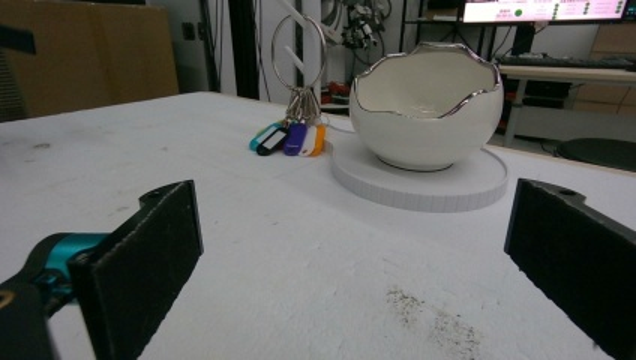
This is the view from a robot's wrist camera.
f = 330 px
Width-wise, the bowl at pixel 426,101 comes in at 12.2 cm.
